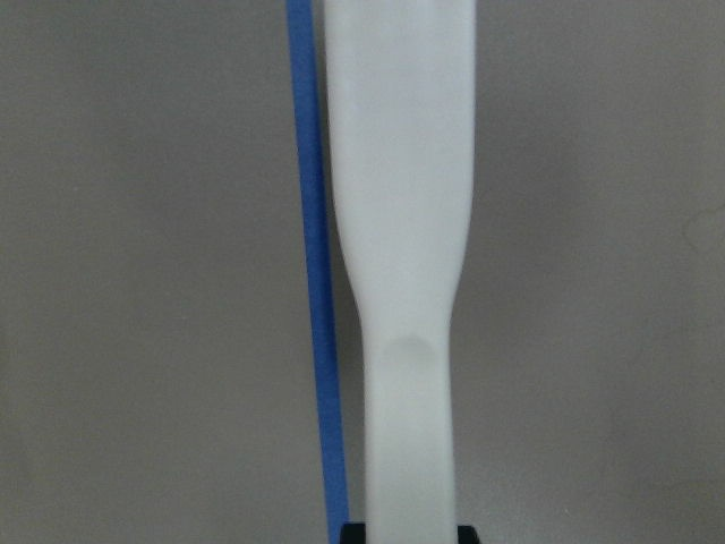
Prompt: The spot at pixel (x=640, y=376) is further than the spot at pixel (x=349, y=238) by how much?
Response: 61 mm.

Prompt: Tell me the distance from the viewpoint to the spot at pixel (x=399, y=467).
Response: 153 mm.

Prompt: Estimate depth: the spot at pixel (x=485, y=326).
Response: 224 mm.

Prompt: What's the camera depth reading for the spot at pixel (x=574, y=402)?
Response: 228 mm.

Prompt: Work out how far the spot at pixel (x=246, y=90) is from the camera's viewpoint.
Response: 211 mm.

